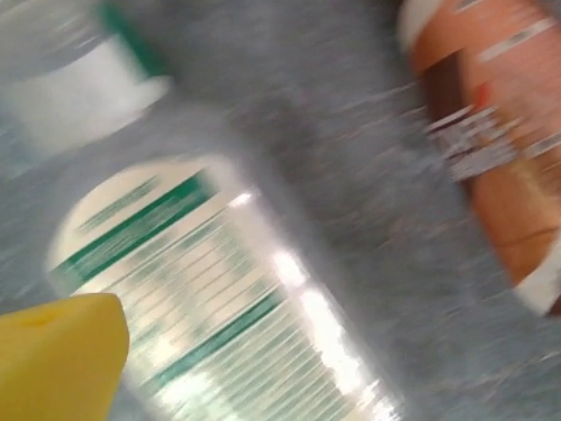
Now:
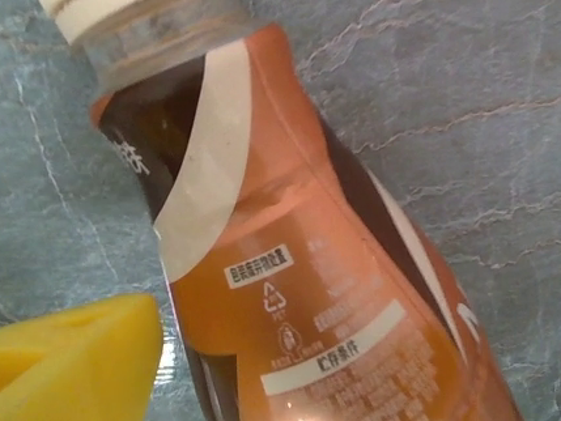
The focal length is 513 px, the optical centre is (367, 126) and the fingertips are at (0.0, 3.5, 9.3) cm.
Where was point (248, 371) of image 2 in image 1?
[470, 54]
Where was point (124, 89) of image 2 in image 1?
out of view
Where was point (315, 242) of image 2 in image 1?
out of view
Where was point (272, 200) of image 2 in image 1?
out of view
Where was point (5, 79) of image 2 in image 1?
out of view
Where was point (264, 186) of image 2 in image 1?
out of view
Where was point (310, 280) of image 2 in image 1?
[499, 4]
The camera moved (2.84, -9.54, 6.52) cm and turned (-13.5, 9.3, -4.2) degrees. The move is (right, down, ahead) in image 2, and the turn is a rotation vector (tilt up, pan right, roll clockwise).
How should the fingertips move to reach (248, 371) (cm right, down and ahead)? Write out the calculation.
Match in image 1: (470, 54)
Lens distortion: small
With the camera's turn undone = (470, 54) rotated by (13.5, -9.3, 4.2) degrees = (398, -68)
Disparity in y = -68 − 371 = -439 px
Pixels from centre = -68 − 126 = -194 px
Depth = (focal length × move down − pixels from centre × move ahead) ÷ disparity = (513 × (-9.54) − (-194) × 6.52) ÷ (-439) = (-4894.02 − (-1264.88)) ÷ (-439) = -3629.14 ÷ (-439) = 8.3 cm
Right of the camera = (x − centre x) × depth ÷ focal length = (248 − 367) × 8.3 ÷ 513 = -1.9 cm
Down from the camera = (y − centre y) × depth ÷ focal length = (371 − 126) × 8.3 ÷ 513 = 4.0 cm
Offset = (right, down, depth) − fingertips = (-1.9, 4.0, 8.3) − (0.0, 3.5, 9.3) = (-1.9, 0.5, -1.0) cm
Between the fingers? yes
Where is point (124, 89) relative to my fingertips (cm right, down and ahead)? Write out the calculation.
Match in image 1: out of view, so can't triangulate
Depth by eye ≈ 7.9 cm
Right of the camera = (x − centre x) × depth ÷ focal length = (124 − 367) × 7.9 ÷ 513 = -3.7 cm
Down from the camera = (y − centre y) × depth ÷ focal length = (89 − 126) × 7.9 ÷ 513 = -0.6 cm
Offset = (right, down, depth) − fingertips = (-3.7, -0.6, 7.9) − (0.0, 3.5, 9.3) = (-3.7, -4.1, -1.4) cm
Between the fingers? no
